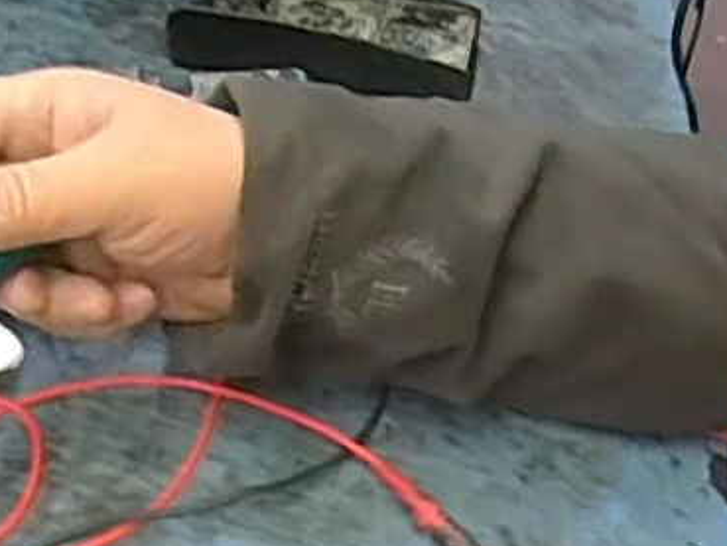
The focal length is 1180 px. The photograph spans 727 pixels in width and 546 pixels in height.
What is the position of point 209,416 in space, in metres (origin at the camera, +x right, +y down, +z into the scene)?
(-0.060, 0.056, 0.461)

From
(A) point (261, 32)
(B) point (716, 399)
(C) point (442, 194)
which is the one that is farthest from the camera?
(A) point (261, 32)

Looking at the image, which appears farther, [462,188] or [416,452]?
[416,452]

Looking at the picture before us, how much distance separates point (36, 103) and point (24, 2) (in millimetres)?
324

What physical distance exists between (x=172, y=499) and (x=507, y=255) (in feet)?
0.494

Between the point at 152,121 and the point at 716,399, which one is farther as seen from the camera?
the point at 716,399

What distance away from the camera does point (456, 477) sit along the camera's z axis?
0.452m

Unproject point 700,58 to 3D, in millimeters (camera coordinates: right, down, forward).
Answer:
(601, -383, 2104)

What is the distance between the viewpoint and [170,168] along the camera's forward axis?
0.368m

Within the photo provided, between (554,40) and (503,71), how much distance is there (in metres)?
0.047

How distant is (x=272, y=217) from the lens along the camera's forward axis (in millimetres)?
374

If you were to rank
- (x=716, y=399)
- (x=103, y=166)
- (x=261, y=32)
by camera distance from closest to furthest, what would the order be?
(x=103, y=166) < (x=716, y=399) < (x=261, y=32)

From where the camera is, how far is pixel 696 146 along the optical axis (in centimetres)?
45.7

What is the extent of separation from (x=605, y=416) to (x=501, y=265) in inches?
3.01

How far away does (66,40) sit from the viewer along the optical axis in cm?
65.2

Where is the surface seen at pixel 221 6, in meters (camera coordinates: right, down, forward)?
(-0.076, -0.142, 0.628)

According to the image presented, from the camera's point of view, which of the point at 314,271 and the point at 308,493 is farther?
the point at 308,493

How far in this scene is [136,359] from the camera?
1.576ft

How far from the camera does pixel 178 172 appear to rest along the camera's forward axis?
369mm

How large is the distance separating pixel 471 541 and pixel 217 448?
103mm

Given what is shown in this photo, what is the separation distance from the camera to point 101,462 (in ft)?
1.465

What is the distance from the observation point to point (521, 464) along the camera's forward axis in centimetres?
45.9

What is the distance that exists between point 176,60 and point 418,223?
0.918ft
